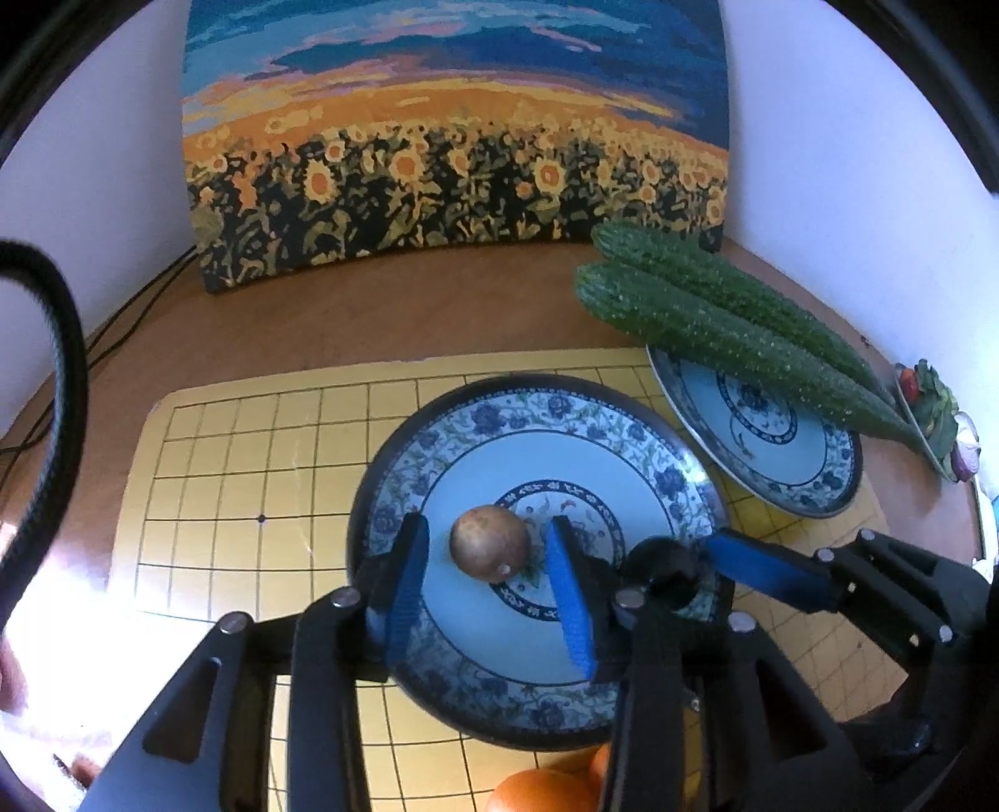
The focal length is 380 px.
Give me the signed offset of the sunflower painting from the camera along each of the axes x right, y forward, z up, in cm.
(-9.4, 19.1, 20.5)
